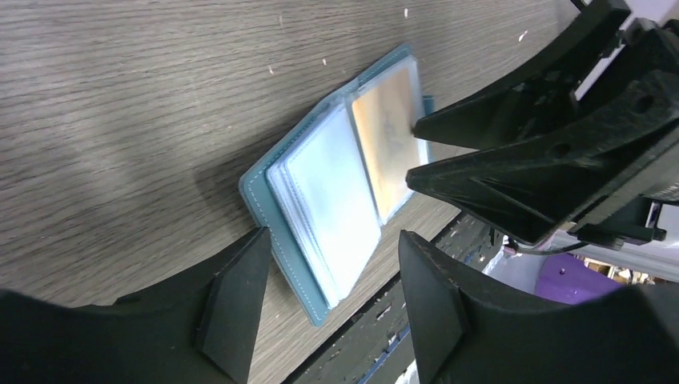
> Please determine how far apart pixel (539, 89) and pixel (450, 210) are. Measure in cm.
16.2 cm.
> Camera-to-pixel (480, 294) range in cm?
7.7 cm.
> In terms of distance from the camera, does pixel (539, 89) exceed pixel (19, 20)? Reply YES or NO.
YES.
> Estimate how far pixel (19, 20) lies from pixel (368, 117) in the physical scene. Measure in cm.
14.6 cm.
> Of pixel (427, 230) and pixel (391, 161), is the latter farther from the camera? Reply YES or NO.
NO.
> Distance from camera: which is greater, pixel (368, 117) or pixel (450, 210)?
Pixel (450, 210).
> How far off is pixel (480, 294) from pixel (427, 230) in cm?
23.9 cm.
